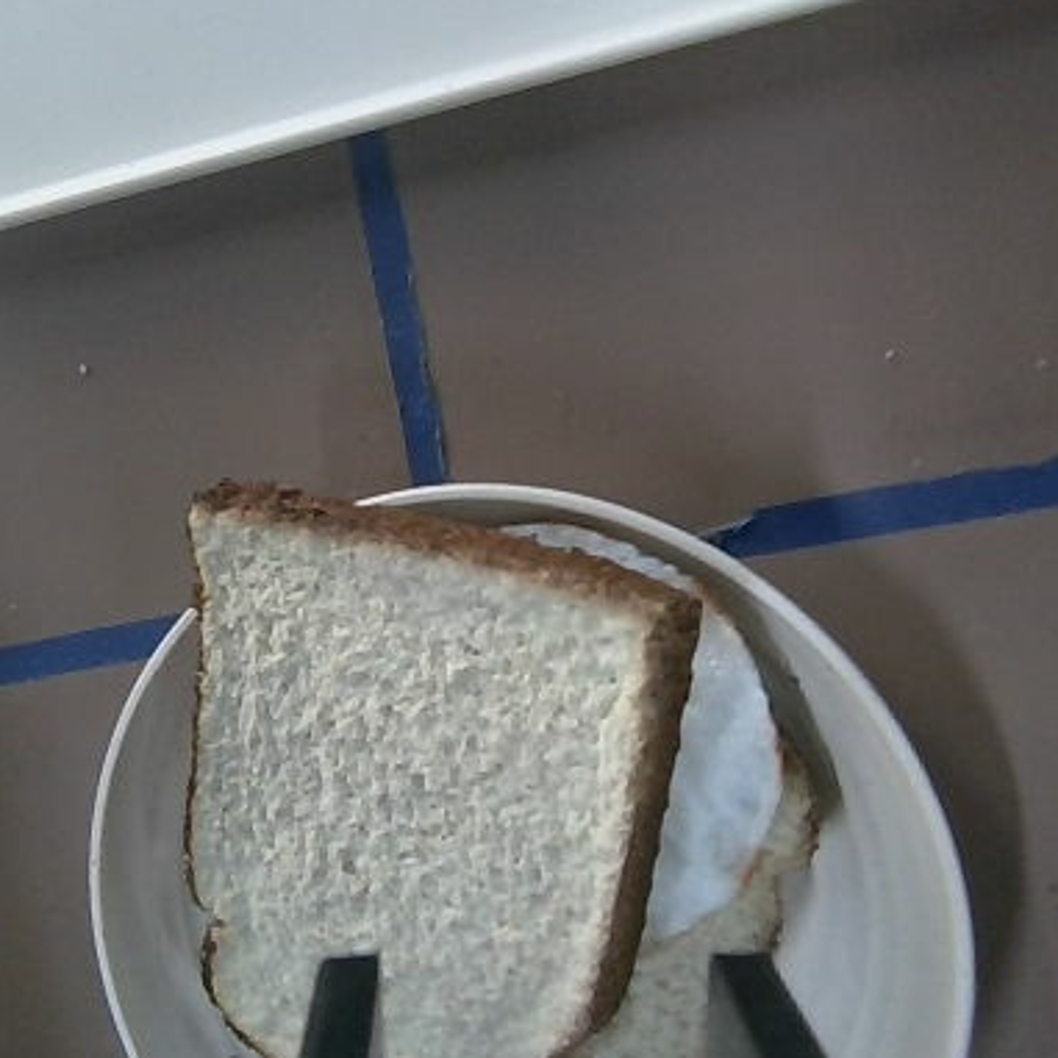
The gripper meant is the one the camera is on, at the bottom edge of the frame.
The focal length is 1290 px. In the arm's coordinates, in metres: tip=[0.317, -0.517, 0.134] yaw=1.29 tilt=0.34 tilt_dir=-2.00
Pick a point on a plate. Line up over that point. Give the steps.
Plate: at (876, 939)
Spot straight below the gripper: (673, 827)
Gap right in the image ≈ 0.037 m
Gap up in the image ≈ -0.029 m
Image right, in the arm's axes = (cos(yaw), sin(yaw)) = (cos(1.29), sin(1.29)) = (0.277, 0.961)
Image up, in the arm's axes = (-sin(yaw), cos(yaw)) = (-0.961, 0.277)
Move = gap right × image right + gap up × image up = 0.037 × (0.277, 0.961) + (-0.029) × (-0.961, 0.277) = (0.038, 0.028) m
New position = tip + move = (0.317, -0.517) + (0.038, 0.028) = (0.355, -0.489) m
Distance to move = √(0.038² + 0.028²) = 0.047 m
Lined up before the move (within 0.02 m)? 0.047 ≥ 0.02, so no
